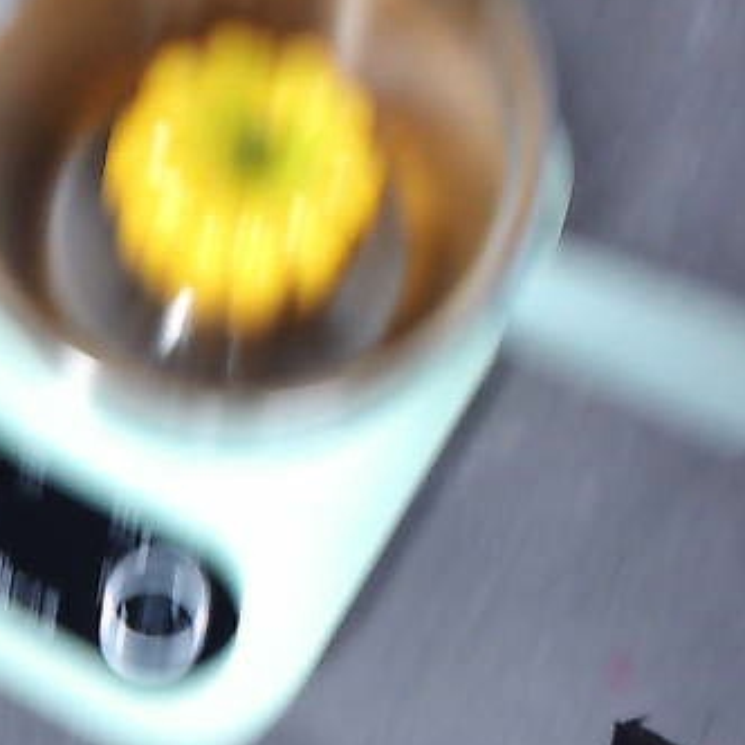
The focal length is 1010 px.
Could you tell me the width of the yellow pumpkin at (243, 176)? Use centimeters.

That'd be about 7.5cm.

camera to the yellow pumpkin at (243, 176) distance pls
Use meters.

Around 0.281m.

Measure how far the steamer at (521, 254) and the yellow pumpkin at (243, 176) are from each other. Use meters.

0.082m

